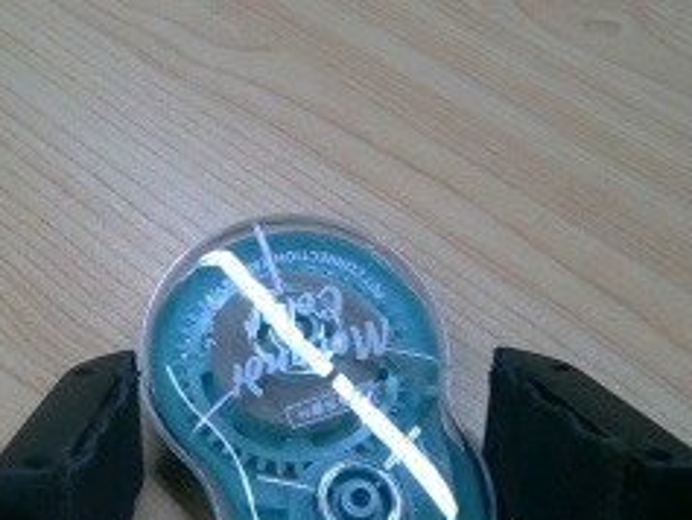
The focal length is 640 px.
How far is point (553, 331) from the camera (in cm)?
11.9
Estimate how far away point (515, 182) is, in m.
0.135
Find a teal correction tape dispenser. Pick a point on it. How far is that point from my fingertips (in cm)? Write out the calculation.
Where the fingertips would meet: at (308, 399), depth: about 11.2 cm
Teal correction tape dispenser: at (296, 343), depth: about 10.0 cm
Forward = object depth - fingertip depth = 10.0 - 11.2 = -1.2 cm
Right of the fingertips: about -0.3 cm
Down from the fingertips: about -1.0 cm
Distance = sqrt(forward^2 + right^2 + down^2) = sqrt((-1.2)^2 + (-0.3)^2 + (-1.0)^2) = 1.6 cm
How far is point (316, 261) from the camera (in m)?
0.107
